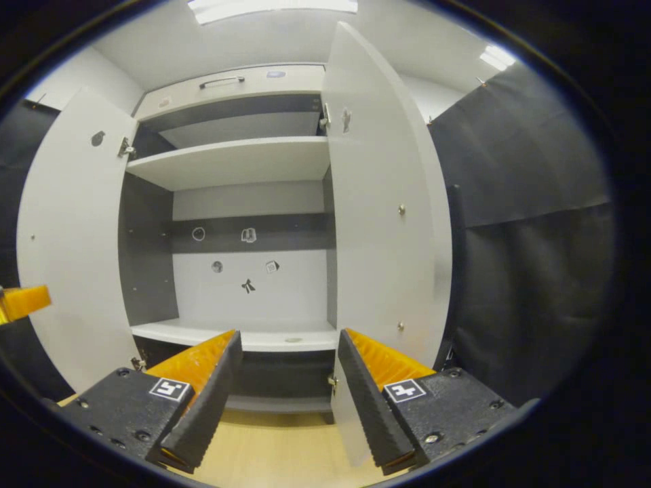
- closer one? the point at (313, 257) / the point at (437, 228)
A: the point at (313, 257)
B: the point at (437, 228)
- B
- Estimate the distance that separates the point at (369, 351) and the point at (437, 228).
A: 91 mm
B: 47 mm
- A
- Distance of the point at (145, 224) from the lens?
A: 403 mm
B: 198 mm
- A
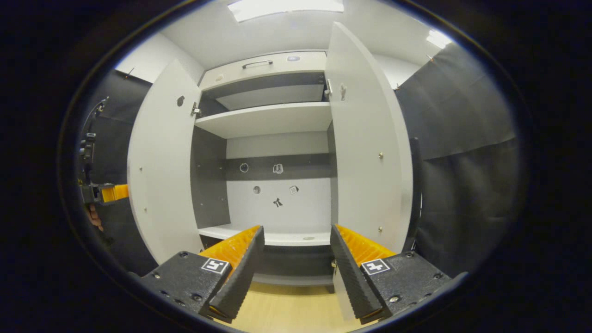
- closer one? the point at (325, 119) / the point at (367, 109)
A: the point at (367, 109)
B: the point at (325, 119)
- A
- Estimate the distance that separates the point at (251, 190) and the point at (406, 192).
A: 1291 mm
B: 276 mm
C: 597 mm
D: 128 mm
- C
- Distance of the point at (406, 192) from the lens?
A: 224 mm
B: 477 mm
C: 49 mm
D: 105 mm
- D
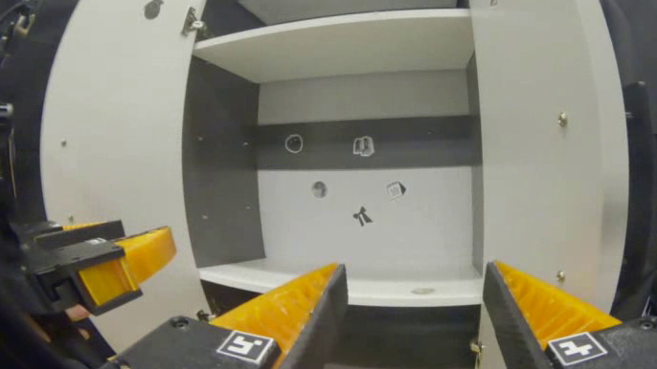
- closer one? the point at (285, 210) / the point at (431, 179)
A: the point at (285, 210)
B: the point at (431, 179)
- B
- Estimate the distance that separates the point at (434, 293) and the point at (531, 85).
A: 536 mm
B: 351 mm
C: 818 mm
- B
- Distance of the point at (434, 293) from the lens?
A: 38 mm
B: 82 mm
C: 396 mm
D: 181 mm
- C
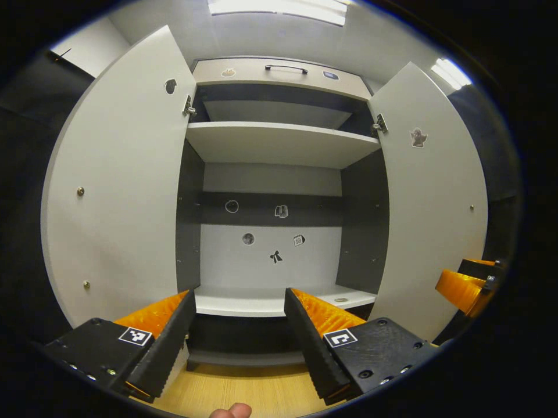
- closer one? the point at (276, 230) / the point at (160, 232)
A: the point at (160, 232)
B: the point at (276, 230)
- A
- Estimate the distance that separates the point at (311, 264) and the point at (304, 279).
A: 45 mm
B: 32 mm
C: 92 mm
D: 64 mm
- D
- Distance of the point at (405, 213) from the lens?
A: 575 mm
B: 312 mm
- B
